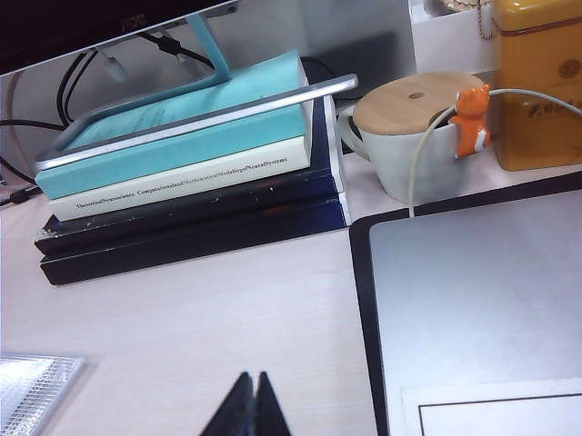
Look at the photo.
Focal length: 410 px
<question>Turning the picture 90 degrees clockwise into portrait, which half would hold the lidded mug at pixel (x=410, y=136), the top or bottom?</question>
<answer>bottom</answer>
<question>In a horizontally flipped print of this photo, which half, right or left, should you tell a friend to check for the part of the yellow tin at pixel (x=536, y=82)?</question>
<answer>left</answer>
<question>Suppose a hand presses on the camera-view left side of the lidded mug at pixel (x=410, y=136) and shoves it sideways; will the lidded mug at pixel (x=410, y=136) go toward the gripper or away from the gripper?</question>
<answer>away from the gripper</answer>
